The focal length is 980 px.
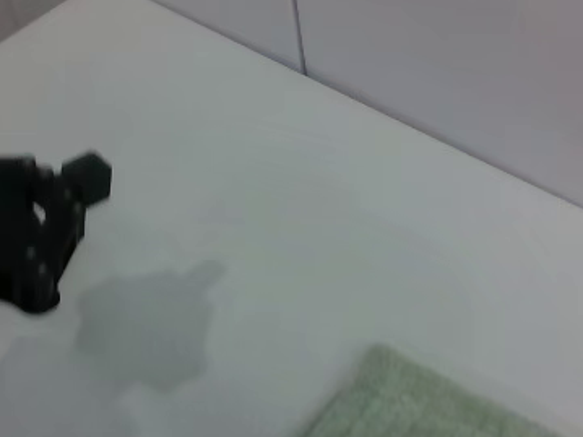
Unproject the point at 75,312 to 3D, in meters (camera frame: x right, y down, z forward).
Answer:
(-0.119, 0.052, 0.536)

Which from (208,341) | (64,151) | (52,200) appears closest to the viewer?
(52,200)

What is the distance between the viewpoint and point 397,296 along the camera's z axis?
1.707 feet

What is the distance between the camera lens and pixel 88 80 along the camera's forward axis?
2.234ft

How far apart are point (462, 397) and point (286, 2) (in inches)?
11.08

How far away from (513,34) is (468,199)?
0.10 metres

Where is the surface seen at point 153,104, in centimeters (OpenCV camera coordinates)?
(-9.1, -7.5, 65.4)

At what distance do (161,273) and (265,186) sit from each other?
8.6cm

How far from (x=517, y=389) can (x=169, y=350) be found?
0.18 metres

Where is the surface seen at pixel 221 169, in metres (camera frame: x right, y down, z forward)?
(-0.043, -0.030, 0.604)

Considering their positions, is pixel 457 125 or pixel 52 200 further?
pixel 457 125

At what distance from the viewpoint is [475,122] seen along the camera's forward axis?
566 millimetres

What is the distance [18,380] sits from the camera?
50.8 cm

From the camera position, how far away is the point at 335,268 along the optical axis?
0.54 metres

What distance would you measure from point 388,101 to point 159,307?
194 mm

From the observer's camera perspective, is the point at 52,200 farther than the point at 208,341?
No

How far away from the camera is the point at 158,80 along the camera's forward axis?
26.42 inches

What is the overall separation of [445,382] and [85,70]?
1.182 ft

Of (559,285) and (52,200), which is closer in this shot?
(52,200)

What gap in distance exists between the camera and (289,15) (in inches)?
24.56

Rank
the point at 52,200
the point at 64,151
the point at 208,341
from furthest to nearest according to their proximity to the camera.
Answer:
the point at 64,151
the point at 208,341
the point at 52,200

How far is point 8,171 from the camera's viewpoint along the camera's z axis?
0.39 metres

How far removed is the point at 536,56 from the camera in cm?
49.9
